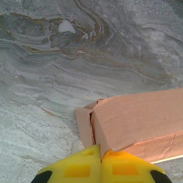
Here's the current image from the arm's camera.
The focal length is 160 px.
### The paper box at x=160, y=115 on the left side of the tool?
no

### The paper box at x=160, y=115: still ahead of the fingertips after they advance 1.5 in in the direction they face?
no

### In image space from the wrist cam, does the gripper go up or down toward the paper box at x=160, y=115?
up

